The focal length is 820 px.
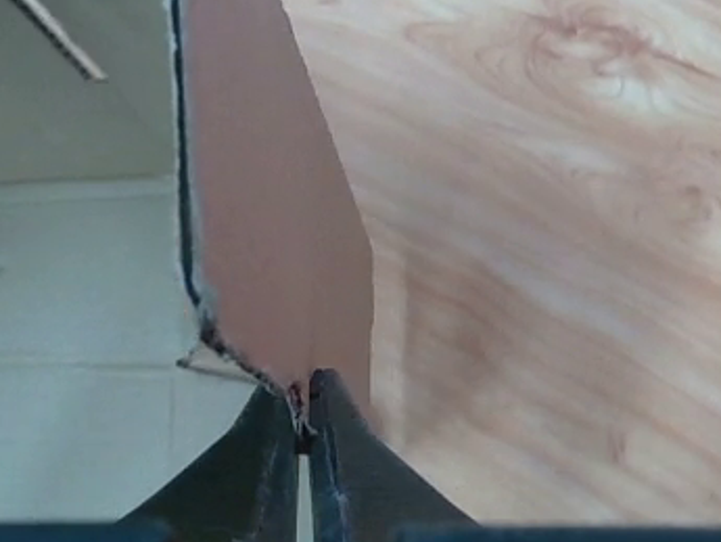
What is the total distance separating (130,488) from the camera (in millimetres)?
247

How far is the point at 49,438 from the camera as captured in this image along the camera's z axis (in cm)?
25.2

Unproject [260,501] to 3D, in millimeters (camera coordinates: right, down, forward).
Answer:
(-11, 25, 88)

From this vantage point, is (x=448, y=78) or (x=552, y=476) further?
(x=448, y=78)

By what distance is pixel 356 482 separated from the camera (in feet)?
0.301

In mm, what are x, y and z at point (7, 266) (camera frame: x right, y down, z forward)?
(-119, -1, 266)

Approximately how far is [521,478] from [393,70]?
133 mm

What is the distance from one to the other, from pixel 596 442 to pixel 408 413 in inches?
2.15

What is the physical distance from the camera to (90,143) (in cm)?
23.8

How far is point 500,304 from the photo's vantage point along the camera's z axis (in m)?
0.248

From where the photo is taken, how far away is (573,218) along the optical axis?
0.252m

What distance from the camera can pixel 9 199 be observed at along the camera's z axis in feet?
0.886

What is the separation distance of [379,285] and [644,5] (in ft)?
0.403

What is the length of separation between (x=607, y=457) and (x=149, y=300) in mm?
147

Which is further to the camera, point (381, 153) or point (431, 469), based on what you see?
point (381, 153)

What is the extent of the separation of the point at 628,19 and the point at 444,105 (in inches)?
2.52

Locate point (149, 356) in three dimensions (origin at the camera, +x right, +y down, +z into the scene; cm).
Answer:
(-6.7, 2.7, 25.5)

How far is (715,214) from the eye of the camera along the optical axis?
24.8cm

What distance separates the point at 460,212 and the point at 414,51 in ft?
0.185

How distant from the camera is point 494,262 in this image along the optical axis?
0.251 m
